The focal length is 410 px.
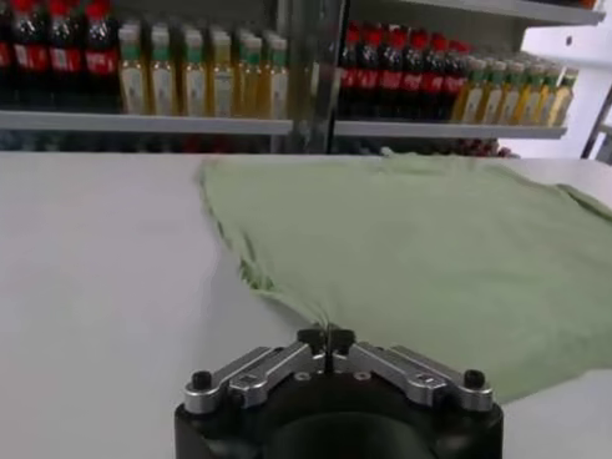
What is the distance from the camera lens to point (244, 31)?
43.48 inches

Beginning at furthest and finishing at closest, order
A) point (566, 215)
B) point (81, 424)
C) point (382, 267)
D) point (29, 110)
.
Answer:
1. point (29, 110)
2. point (566, 215)
3. point (382, 267)
4. point (81, 424)

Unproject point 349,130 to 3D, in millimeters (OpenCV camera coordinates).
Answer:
(125, -285, 1196)

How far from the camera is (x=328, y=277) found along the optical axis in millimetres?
382

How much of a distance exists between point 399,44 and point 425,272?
3.130 feet

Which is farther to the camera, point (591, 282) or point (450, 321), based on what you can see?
point (591, 282)

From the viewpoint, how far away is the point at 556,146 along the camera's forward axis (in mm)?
2159

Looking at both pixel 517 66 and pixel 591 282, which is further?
pixel 517 66

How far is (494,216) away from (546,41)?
5.505 ft

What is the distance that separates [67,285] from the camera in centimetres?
33.9

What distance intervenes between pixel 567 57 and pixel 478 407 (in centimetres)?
229.3

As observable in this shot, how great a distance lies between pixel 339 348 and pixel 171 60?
991 millimetres

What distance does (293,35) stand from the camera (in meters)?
1.079

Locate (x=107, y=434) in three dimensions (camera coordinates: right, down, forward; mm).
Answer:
(-115, 119, 233)

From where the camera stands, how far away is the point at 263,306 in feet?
1.139

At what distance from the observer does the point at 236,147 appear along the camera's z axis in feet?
4.252

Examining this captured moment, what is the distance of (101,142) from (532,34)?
5.803 ft

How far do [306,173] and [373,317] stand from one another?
318mm

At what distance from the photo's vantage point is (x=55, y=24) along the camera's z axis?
2.959 ft

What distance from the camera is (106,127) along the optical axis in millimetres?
999

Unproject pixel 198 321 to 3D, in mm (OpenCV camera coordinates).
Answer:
(-85, 72, 322)

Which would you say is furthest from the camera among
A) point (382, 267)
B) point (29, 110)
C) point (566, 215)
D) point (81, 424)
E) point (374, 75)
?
point (374, 75)

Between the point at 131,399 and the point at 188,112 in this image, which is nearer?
the point at 131,399
